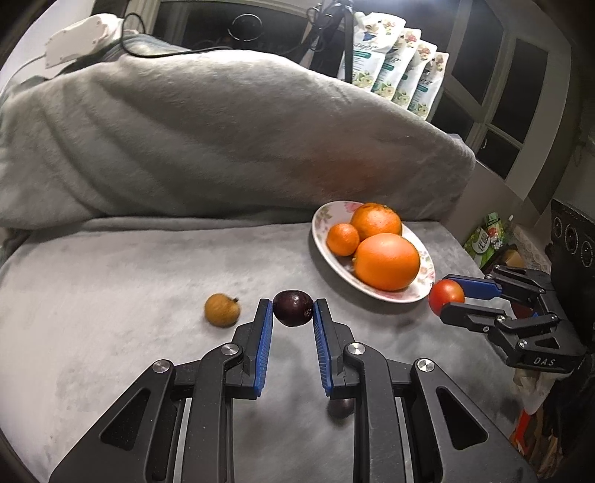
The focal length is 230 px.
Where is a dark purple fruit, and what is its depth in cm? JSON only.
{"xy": [293, 307], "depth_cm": 11.5}
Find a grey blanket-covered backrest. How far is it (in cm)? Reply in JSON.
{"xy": [223, 141], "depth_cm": 19.2}
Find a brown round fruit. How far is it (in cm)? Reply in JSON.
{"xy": [222, 309], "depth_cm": 16.9}
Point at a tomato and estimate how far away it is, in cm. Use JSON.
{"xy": [446, 296], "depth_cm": 13.9}
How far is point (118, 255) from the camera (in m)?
0.190
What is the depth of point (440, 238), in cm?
39.7
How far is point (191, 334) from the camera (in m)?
0.164
